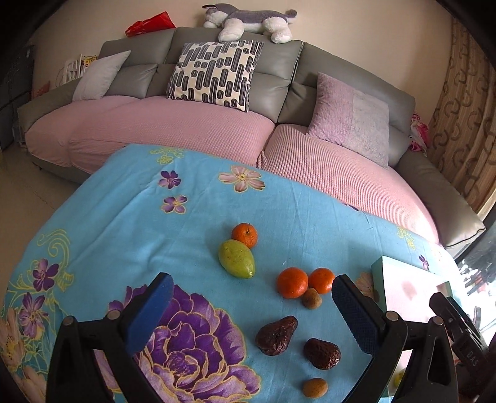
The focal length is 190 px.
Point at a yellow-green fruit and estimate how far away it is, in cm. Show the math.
Position in the image: (236, 259)
Edges: (227, 240), (246, 278)
Size in the image = √((246 − 227)² + (278 − 240)²) = 42 px
Real size ≈ 5.1 cm
Depth = focal length × real size / size in the image = 190 × 5.1 / 42 = 23.1 cm
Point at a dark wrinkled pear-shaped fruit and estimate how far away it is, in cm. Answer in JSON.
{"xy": [272, 339], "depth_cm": 15.6}
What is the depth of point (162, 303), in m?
0.086
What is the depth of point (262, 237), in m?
0.280
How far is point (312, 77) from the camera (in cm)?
76.0
